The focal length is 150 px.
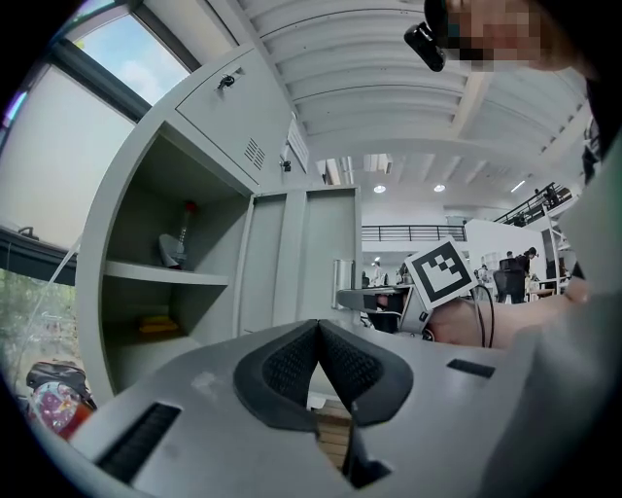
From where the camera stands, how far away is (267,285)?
293 millimetres

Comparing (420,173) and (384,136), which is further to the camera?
(420,173)

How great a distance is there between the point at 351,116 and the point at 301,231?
71.40 inches

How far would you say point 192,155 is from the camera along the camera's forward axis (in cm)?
19.0

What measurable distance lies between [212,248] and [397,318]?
1.483 ft

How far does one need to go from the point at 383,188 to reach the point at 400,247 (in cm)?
274.8

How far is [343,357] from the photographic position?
0.075 metres

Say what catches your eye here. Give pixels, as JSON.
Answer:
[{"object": "shelf", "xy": [161, 275]}]

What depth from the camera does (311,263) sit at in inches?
11.56

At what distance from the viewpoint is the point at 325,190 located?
311 millimetres

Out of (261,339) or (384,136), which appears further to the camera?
(384,136)

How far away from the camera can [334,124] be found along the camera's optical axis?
142.0 centimetres

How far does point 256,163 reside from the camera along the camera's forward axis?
331 millimetres

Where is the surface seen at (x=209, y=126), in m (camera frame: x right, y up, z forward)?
(-0.192, 0.226, 0.191)

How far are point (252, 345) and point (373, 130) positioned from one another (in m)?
2.047

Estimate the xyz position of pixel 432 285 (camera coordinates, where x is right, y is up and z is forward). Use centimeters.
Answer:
(12.7, -3.9, 12.9)

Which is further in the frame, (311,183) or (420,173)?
(420,173)

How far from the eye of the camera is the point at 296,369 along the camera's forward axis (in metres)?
0.077
